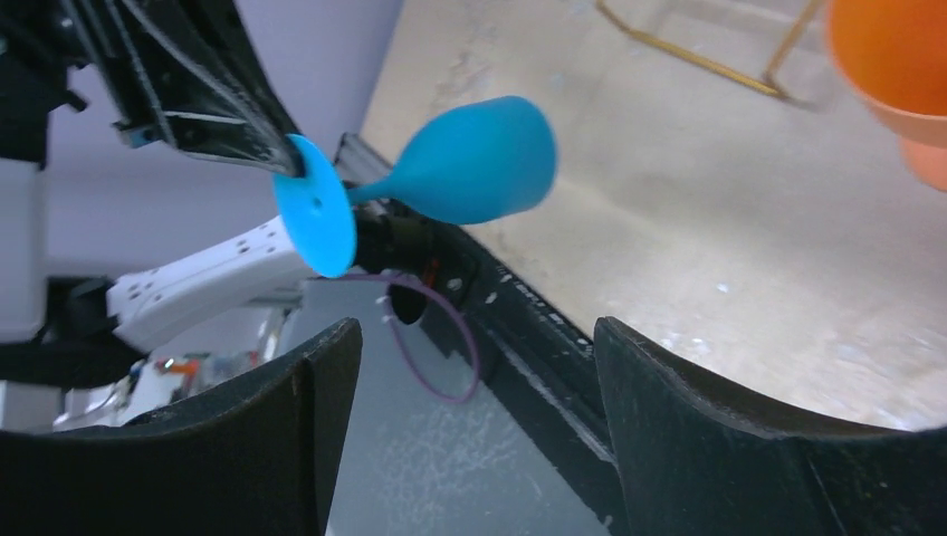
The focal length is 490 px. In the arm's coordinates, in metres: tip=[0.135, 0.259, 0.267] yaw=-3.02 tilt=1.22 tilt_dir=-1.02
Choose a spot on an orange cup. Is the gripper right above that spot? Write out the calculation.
Orange cup: pixel (886, 32)
Spot straight below the gripper: (766, 331)
Offset right in the image ≈ 0.090 m
Offset up in the image ≈ 0.113 m
Image right, in the arm's axes = (cos(yaw), sin(yaw)) = (cos(-3.02), sin(-3.02)) = (-0.993, -0.121)
Image up, in the arm's axes = (-sin(yaw), cos(yaw)) = (0.121, -0.993)
Move = offset right · image right + offset up · image up = 0.090 · (-0.993, -0.121) + 0.113 · (0.121, -0.993) = (-0.076, -0.123) m
Goal = tip + move = (0.135, 0.259) + (-0.076, -0.123) = (0.059, 0.136) m
Distance to move = √((-0.076)² + (-0.123)²) = 0.145 m
Lined up (within 0.02 m)? 0.145 ≥ 0.02, so no
